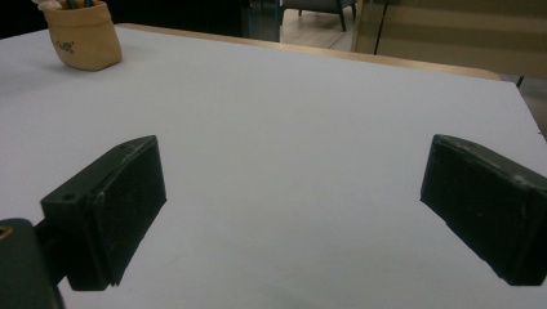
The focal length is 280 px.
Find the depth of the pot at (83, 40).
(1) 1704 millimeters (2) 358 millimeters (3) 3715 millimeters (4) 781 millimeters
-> 2
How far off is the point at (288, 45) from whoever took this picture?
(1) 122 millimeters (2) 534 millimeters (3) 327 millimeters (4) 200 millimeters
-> 2
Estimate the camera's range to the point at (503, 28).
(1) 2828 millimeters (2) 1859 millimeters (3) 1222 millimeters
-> 3
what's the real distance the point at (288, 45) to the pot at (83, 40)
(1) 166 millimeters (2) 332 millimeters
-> 2
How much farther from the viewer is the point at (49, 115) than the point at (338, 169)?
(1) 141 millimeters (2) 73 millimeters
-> 2
